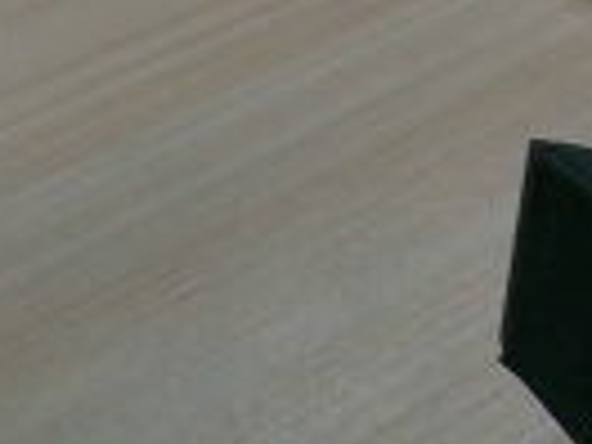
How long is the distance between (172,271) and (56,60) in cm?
4.9

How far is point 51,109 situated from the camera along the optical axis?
15.8 cm

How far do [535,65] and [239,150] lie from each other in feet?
0.18

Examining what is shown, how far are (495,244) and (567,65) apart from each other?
0.04 meters

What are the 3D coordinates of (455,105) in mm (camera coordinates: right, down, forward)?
(25, -20, 169)

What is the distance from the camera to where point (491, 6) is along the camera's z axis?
0.19 meters

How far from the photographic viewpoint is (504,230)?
154 millimetres

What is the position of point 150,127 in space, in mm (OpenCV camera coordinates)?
(-24, -15, 158)

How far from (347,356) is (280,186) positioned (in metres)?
0.03

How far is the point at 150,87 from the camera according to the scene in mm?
164

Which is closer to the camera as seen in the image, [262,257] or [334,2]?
[262,257]

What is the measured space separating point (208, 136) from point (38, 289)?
0.129 ft

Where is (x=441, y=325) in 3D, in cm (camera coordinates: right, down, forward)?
(1.9, 1.4, 14.2)

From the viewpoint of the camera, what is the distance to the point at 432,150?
0.16 metres

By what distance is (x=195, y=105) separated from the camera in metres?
0.16

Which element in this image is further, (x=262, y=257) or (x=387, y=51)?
(x=387, y=51)

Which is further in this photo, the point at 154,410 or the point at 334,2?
the point at 334,2

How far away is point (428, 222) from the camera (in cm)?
15.3

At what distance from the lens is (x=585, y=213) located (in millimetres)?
94

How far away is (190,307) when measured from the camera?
139 millimetres

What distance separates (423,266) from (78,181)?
0.172 feet
